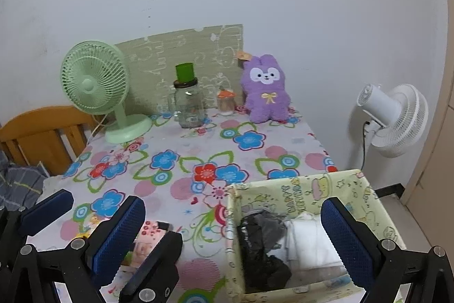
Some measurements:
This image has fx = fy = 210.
the purple plush toy breadth (centimetres) = 11.7
distance between the purple plush toy @ column 267, row 101 and the green fan @ column 93, row 73 (centimetres) = 47.6
viewer distance to the green fan (centimetres) = 42.7
